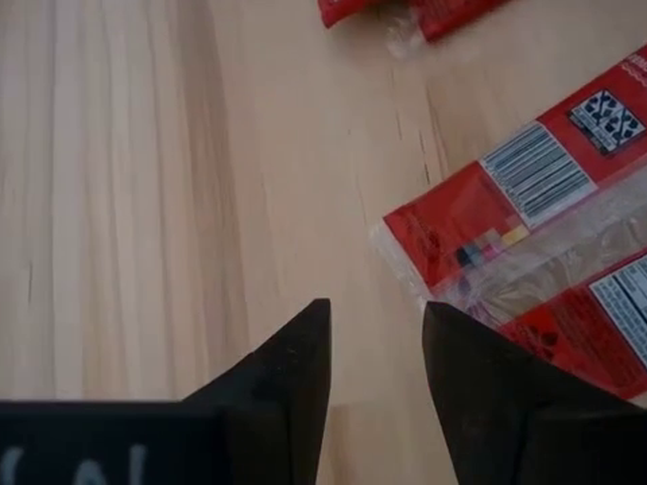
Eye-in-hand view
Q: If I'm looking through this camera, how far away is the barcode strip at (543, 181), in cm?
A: 15.8cm
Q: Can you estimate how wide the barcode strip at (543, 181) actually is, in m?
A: 0.026m
